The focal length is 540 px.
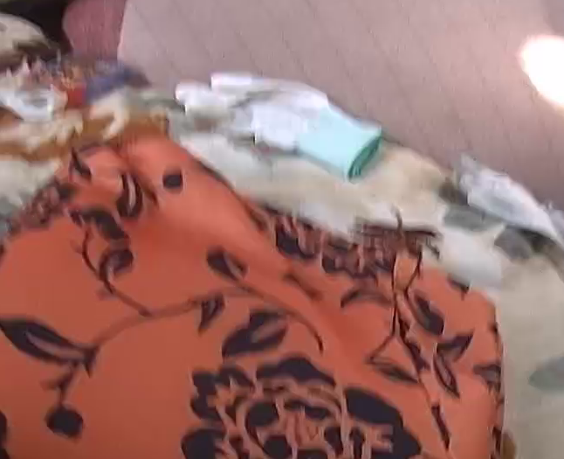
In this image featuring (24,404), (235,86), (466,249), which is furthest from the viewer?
(235,86)

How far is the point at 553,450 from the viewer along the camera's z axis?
24.6cm

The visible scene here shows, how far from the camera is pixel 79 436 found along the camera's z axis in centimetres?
14.4

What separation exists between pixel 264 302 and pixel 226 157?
21.0 centimetres

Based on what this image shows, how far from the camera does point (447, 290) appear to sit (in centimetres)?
25.1

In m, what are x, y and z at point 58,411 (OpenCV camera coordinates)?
(-0.070, 0.052, 0.149)

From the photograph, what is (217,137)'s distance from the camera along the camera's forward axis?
42.6cm

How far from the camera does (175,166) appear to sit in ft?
0.891

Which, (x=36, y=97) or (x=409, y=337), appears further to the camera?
(x=36, y=97)

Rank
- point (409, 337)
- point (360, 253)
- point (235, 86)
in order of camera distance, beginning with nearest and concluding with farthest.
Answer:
point (409, 337), point (360, 253), point (235, 86)

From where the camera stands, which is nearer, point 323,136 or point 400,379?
point 400,379

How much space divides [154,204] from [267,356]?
0.107m

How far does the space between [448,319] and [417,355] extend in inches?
1.37

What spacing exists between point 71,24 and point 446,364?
0.493 m

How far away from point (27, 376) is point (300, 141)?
1.031 feet

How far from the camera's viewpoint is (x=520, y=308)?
13.16 inches

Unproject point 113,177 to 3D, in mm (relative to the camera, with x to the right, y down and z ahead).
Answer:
(-84, -29, 261)

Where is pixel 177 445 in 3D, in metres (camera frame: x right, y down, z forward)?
(-0.033, 0.064, 0.153)

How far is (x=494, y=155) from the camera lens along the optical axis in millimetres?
450

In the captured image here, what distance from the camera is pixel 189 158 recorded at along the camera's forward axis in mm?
275

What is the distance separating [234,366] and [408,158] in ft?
1.014

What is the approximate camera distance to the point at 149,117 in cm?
42.5

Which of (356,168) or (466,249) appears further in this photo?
(356,168)
